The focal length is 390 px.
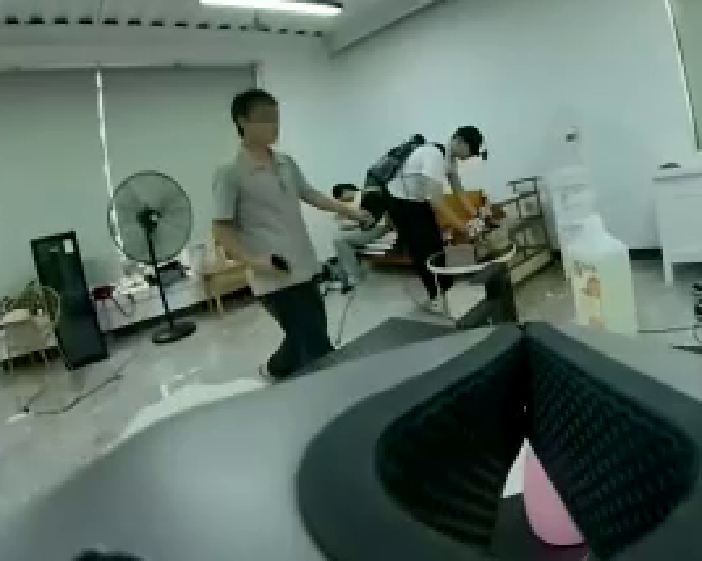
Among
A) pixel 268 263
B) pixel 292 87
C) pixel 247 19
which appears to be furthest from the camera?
pixel 292 87

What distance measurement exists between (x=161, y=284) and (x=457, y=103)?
3.305 metres

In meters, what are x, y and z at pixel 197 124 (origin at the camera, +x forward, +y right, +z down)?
(4.361, -1.784, -1.590)

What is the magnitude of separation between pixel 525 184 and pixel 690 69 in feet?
5.882

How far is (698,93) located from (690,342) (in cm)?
190.3

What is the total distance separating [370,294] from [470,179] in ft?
4.889

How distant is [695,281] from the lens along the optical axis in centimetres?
199.4

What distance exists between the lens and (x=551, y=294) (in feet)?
8.807

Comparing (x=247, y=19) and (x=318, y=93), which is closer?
(x=247, y=19)

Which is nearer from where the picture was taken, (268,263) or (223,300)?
(268,263)

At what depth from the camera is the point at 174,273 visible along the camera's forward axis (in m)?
4.354

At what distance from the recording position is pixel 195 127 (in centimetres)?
434.6

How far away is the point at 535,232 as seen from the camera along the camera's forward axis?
3314 millimetres

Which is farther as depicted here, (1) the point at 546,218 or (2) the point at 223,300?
(2) the point at 223,300

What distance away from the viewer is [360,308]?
359.5cm

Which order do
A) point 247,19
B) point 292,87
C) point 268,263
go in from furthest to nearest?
point 292,87, point 247,19, point 268,263

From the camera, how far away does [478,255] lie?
9.811ft

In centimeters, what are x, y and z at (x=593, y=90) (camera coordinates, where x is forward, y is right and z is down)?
(248.7, 189.2, -146.5)

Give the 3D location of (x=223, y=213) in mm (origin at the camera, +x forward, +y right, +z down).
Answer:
(1807, -557, -266)

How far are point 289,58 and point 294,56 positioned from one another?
85 millimetres

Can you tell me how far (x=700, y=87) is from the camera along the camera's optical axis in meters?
1.841

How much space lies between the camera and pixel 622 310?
57.2 centimetres

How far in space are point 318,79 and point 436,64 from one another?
1828mm
